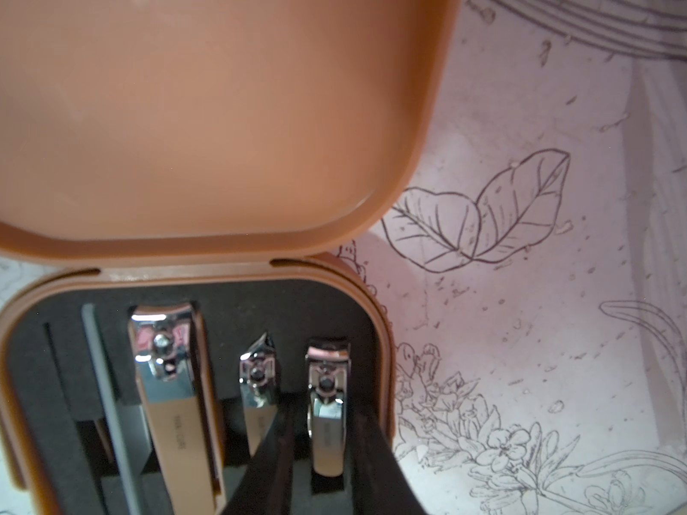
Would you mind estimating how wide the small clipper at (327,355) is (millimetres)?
11 millimetres
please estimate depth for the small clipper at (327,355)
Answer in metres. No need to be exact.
0.08 metres
